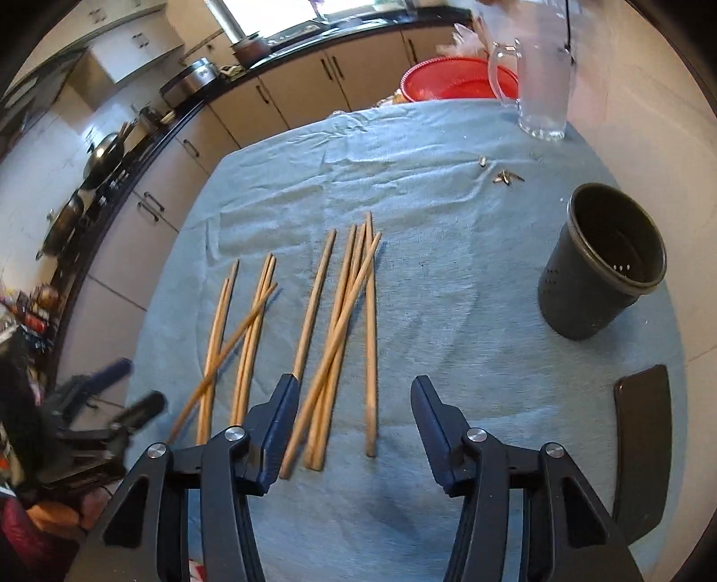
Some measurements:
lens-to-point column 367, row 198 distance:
0.30 m
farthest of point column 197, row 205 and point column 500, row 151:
Point column 197, row 205
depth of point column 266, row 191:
0.37 m
